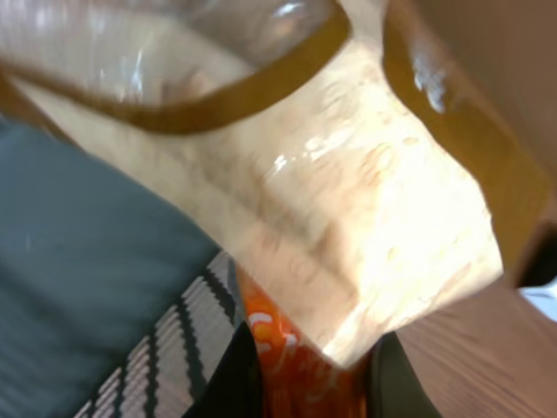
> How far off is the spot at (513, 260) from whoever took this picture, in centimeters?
About 52.3 cm.
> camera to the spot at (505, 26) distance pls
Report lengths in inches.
The spot at (505, 26) sits about 17.8 in away.
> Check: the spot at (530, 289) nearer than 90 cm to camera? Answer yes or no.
yes
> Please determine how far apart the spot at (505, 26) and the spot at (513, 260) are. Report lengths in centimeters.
Around 31.4 cm.
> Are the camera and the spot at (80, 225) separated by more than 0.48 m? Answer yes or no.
no
